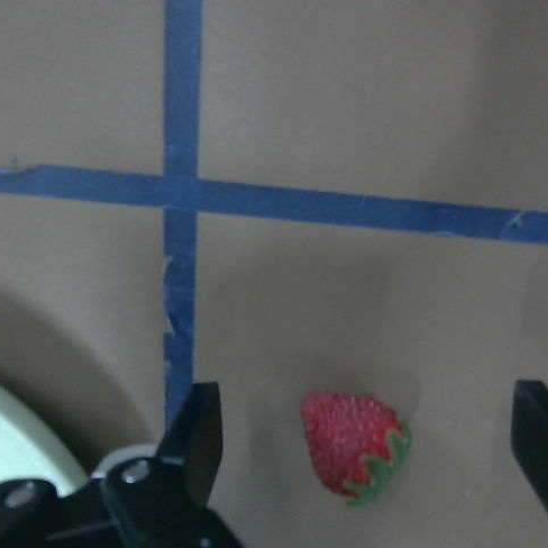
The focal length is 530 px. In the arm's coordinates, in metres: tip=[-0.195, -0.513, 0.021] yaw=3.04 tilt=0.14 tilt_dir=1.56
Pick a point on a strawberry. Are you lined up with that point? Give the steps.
Strawberry: pixel (357, 440)
Where the gripper would land: (362, 369)
Offset right in the image: about -0.002 m
Offset up in the image: about -0.015 m
Image right, in the arm's axes = (cos(yaw), sin(yaw)) = (cos(3.04), sin(3.04)) = (-0.995, 0.101)
Image up, in the arm's axes = (-sin(yaw), cos(yaw)) = (-0.101, -0.995)
Move = offset right * image right + offset up * image up = -0.002 * (-0.995, 0.101) + (-0.015) * (-0.101, -0.995) = (0.004, 0.015) m
New position = tip + move = (-0.195, -0.513) + (0.004, 0.015) = (-0.191, -0.498) m
Length of the move = sqrt(0.004^2 + 0.015^2) = 0.016 m
Lined up (within 0.02 m)? 0.016 < 0.02, so yes
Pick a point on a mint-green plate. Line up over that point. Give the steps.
Mint-green plate: pixel (2, 440)
Where the gripper would land: (362, 369)
Offset right in the image: about -0.114 m
Offset up in the image: about -0.015 m
Image right, in the arm's axes = (cos(yaw), sin(yaw)) = (cos(3.04), sin(3.04)) = (-0.995, 0.101)
Image up, in the arm's axes = (-sin(yaw), cos(yaw)) = (-0.101, -0.995)
Move = offset right * image right + offset up * image up = -0.114 * (-0.995, 0.101) + (-0.015) * (-0.101, -0.995) = (0.115, 0.003) m
New position = tip + move = (-0.195, -0.513) + (0.115, 0.003) = (-0.080, -0.510) m
Length of the move = sqrt(0.115^2 + 0.003^2) = 0.115 m
Lined up to begin with (within 0.02 m)? 0.115 >= 0.02, so no
